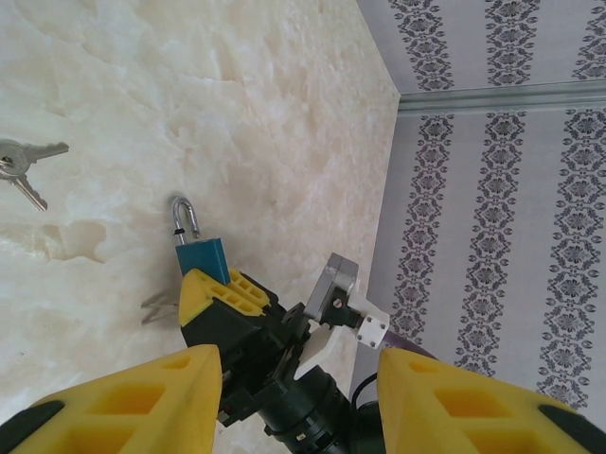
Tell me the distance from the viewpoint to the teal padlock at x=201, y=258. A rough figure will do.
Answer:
Approximately 11 inches
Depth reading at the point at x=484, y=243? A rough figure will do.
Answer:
Approximately 28 inches
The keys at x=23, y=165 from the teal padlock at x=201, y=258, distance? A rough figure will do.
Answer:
Approximately 5 inches
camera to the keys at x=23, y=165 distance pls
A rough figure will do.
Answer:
Approximately 8 inches
